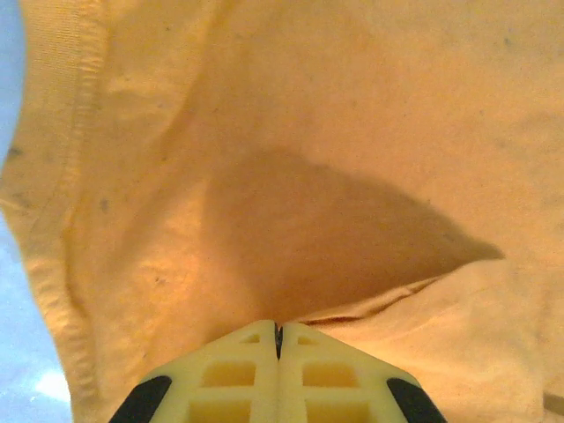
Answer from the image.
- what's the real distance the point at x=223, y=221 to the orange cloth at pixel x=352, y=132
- 0.076 meters
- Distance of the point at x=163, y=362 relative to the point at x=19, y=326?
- 0.061 meters
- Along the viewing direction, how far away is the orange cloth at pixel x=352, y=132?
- 0.170 meters
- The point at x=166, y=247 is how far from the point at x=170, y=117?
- 0.057 meters
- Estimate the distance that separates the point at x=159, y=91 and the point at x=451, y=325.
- 0.176 meters
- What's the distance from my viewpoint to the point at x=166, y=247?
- 0.154 meters
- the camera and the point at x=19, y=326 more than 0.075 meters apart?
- yes
